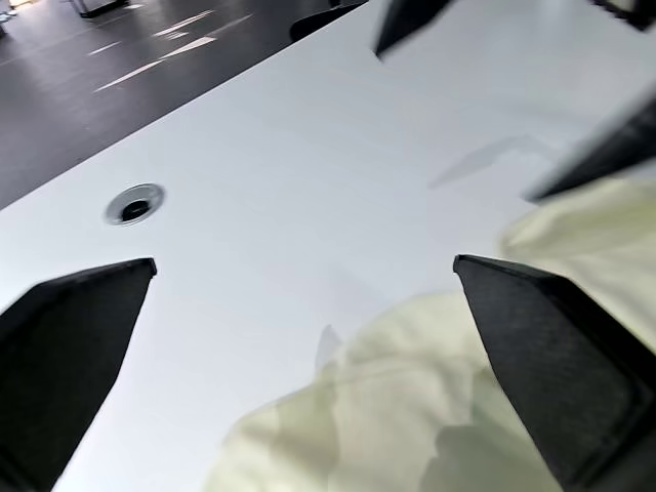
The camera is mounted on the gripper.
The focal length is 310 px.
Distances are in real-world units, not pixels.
- How much distance lies between point (71, 411) and point (371, 403), point to point? Roughly is fine.
- 0.13 m
- What distance separates point (257, 442) from the camera? Roughly is fine.
- 0.16 m
- Give me the direct distance from point (297, 72) to point (193, 336). Roughly is fine.
- 0.43 m
- Is the distance from the camera to point (297, 72) greater than the distance to point (71, 411)? True or false?
- True
- If I'm looking through this camera, how far away is point (328, 253)? Roughly is fine.
- 0.24 m
- depth check: point (344, 372) beyond point (193, 336)? True or false?
- False
- Quick check: how far is point (344, 372) from point (257, 442)? Roughly is fine.
- 0.06 m
- If I'm looking through this camera, how far away is point (371, 403)? Roughly is fine.
- 0.16 m
